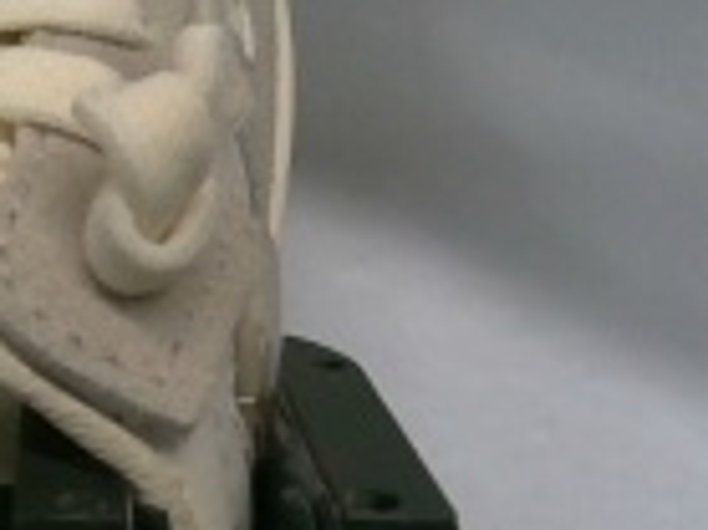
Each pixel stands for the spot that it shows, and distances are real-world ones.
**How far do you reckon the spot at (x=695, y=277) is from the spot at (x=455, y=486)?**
Approximately 4.4 centimetres.

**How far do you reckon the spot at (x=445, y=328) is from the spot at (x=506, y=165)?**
Approximately 2.6 centimetres.

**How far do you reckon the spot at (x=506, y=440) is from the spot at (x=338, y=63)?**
Approximately 6.1 centimetres.

